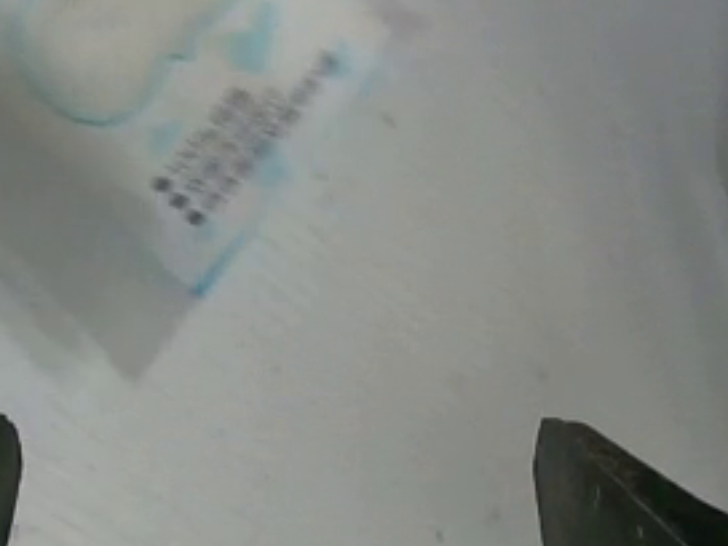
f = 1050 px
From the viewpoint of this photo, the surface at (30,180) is 21.5 cm away.
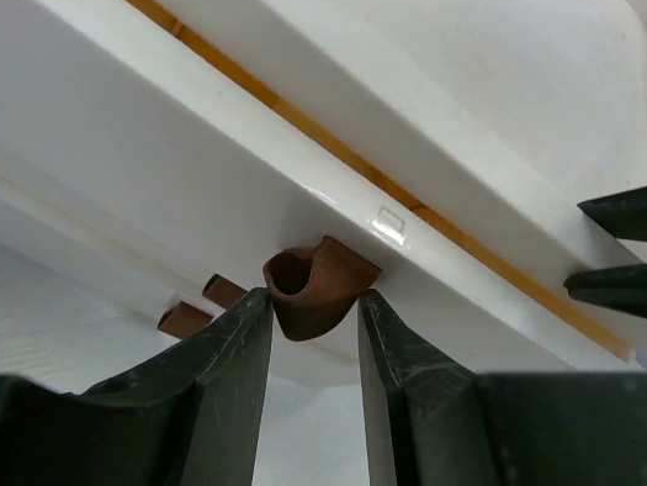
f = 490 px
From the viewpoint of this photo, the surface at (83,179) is 15.6 cm away.
